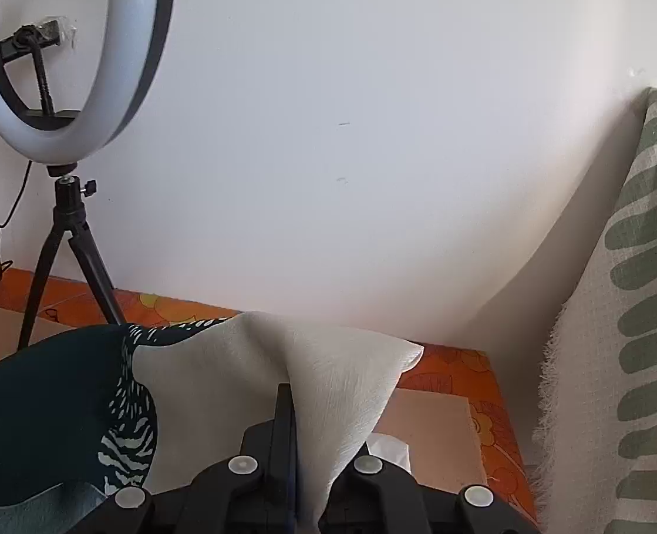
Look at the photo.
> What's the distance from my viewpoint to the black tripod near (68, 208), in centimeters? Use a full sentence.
From the viewpoint of this photo, the black tripod near (68, 208) is 24.6 cm away.
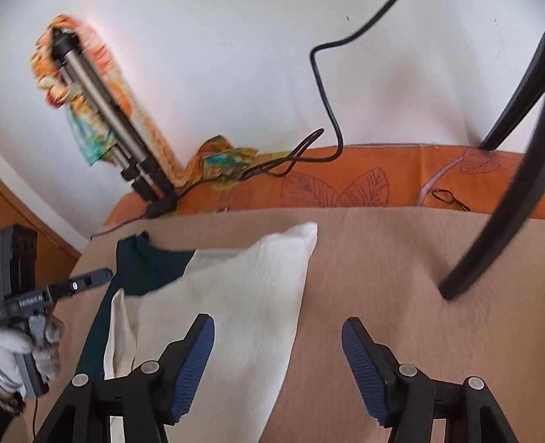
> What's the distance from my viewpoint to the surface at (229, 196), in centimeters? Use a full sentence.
From the viewpoint of this photo, the surface at (229, 196) is 27.1 cm away.
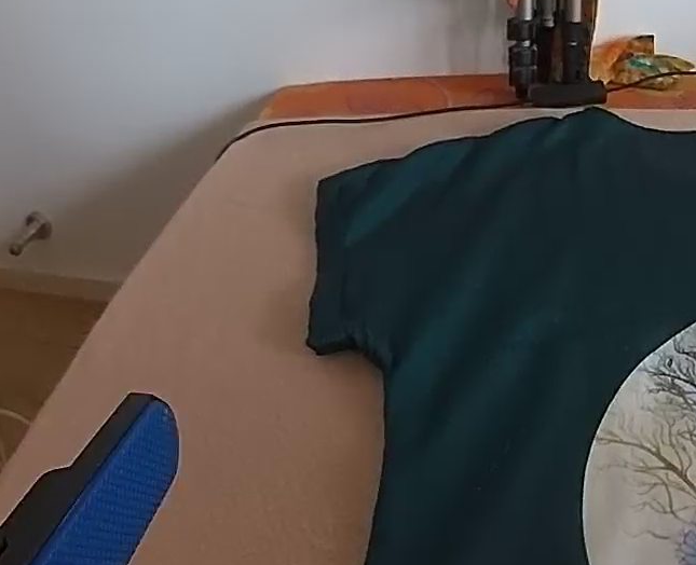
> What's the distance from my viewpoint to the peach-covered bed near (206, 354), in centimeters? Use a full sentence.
From the viewpoint of this photo, the peach-covered bed near (206, 354) is 36.6 cm away.
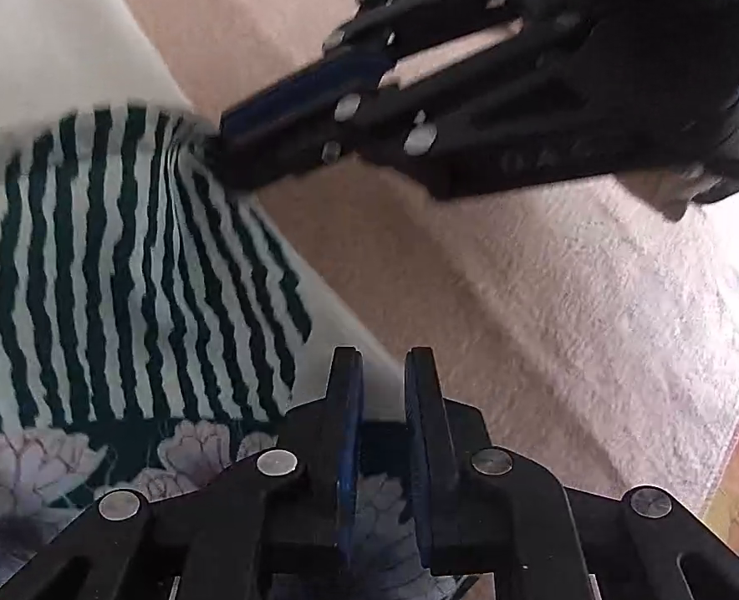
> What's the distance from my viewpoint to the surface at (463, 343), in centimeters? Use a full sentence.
From the viewpoint of this photo, the surface at (463, 343) is 15.8 cm away.
